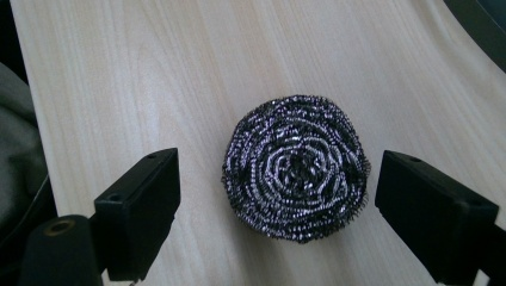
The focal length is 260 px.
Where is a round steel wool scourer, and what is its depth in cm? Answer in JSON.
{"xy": [297, 166], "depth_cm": 9.6}
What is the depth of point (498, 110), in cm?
13.2
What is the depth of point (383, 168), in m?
0.090
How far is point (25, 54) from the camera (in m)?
0.152
